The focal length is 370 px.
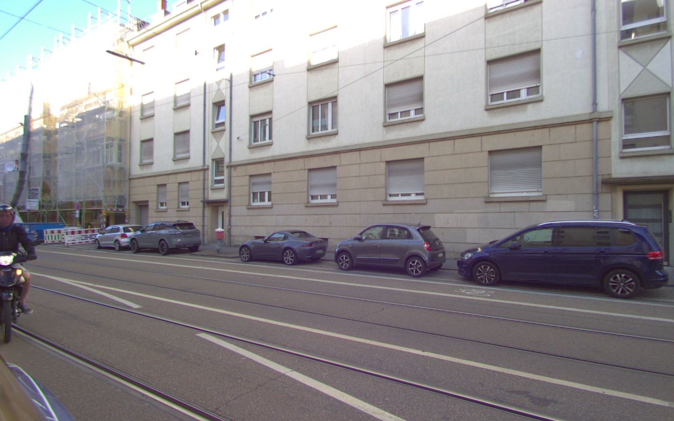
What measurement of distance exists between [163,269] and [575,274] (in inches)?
458

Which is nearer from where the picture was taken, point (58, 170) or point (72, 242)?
point (72, 242)

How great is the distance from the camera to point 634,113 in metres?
13.4

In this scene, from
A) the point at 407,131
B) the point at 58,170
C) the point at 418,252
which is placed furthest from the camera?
the point at 58,170

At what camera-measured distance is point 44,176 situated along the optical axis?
32.2 meters

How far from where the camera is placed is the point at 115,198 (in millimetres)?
26253

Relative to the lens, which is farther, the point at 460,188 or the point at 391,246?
the point at 460,188

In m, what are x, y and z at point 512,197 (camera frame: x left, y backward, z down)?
(-6.03, -12.72, -0.44)

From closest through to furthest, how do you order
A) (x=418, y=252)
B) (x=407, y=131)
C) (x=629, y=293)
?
(x=629, y=293)
(x=418, y=252)
(x=407, y=131)

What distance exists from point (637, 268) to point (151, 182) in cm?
2642

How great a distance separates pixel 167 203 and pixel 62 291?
17.5 meters

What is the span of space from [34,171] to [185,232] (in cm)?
2512

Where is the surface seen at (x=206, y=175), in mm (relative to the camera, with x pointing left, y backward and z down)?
(7808, -22229, -2064)

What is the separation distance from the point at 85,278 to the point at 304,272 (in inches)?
236

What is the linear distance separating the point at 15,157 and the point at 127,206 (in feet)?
61.4

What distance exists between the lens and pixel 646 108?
50.4 feet

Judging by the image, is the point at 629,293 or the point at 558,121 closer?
the point at 629,293

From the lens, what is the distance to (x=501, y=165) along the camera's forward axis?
1319cm

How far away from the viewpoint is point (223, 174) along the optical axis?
21426 millimetres

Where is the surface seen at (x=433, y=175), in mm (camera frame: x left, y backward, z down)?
(-3758, -14375, -1319)

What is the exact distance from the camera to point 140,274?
10.6 metres

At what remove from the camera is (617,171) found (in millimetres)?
11205

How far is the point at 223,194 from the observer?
21394 mm
